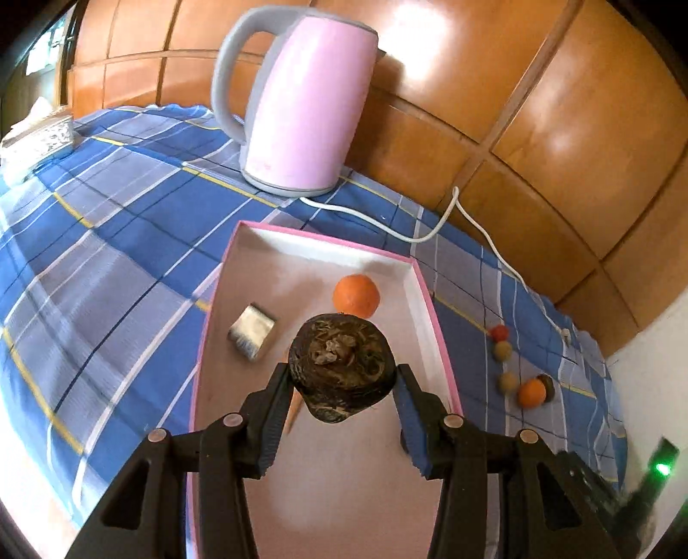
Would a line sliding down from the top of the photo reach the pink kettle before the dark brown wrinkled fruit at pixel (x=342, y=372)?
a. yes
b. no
a.
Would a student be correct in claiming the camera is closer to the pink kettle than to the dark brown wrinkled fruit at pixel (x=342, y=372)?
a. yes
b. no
b.
